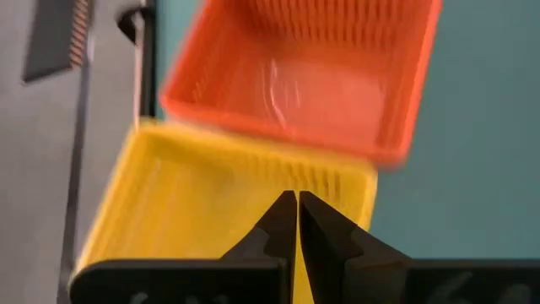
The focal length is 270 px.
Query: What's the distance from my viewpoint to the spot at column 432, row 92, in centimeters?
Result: Its depth is about 35.3 centimeters.
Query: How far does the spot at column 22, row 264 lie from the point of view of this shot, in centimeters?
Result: The camera is 152.7 centimeters from the spot at column 22, row 264.
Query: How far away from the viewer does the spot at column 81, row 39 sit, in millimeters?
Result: Estimated at 1838 millimeters.
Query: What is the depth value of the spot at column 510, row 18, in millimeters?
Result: Close to 350 millimeters.
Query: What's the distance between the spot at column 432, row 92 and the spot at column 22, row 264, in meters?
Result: Around 2.118 meters.
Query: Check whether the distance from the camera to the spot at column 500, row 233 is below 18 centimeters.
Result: No.
